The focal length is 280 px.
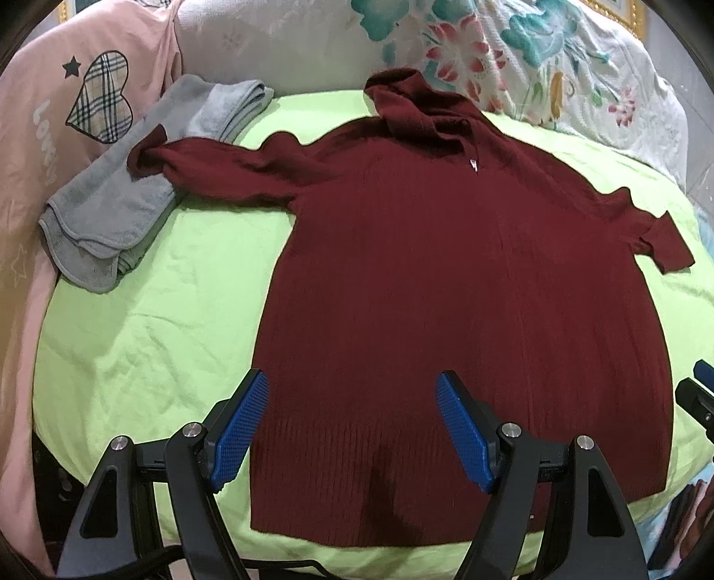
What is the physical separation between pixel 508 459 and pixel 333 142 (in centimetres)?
41.1

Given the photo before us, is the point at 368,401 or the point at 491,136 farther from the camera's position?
the point at 491,136

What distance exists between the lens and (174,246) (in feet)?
0.955

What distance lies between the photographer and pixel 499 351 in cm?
20.4

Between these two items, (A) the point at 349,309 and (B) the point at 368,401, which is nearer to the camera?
(B) the point at 368,401

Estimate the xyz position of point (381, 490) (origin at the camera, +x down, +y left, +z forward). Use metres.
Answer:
(0.131, -0.017, 0.148)

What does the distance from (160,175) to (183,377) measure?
1.001 ft

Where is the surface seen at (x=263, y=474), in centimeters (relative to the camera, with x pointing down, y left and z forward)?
(12.6, 6.4, 15.3)

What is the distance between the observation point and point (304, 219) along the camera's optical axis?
282 millimetres

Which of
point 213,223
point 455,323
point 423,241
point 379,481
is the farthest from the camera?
point 213,223

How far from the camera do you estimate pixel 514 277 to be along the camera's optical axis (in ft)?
0.811

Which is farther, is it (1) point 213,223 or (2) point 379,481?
(1) point 213,223

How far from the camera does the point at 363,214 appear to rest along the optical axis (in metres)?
0.294

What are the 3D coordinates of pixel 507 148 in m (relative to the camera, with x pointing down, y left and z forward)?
(-0.229, -0.241, 0.358)

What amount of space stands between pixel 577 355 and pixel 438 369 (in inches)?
5.69

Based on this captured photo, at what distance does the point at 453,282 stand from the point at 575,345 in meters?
0.139

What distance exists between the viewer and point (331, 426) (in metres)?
0.174

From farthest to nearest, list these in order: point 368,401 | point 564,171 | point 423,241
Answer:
point 564,171 > point 423,241 > point 368,401

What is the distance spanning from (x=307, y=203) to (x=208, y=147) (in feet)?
0.747

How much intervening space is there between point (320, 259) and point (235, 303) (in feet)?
0.296

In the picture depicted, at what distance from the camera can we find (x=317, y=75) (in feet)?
1.469

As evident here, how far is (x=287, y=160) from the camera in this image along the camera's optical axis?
33.9 centimetres

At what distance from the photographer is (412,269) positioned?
9.92 inches
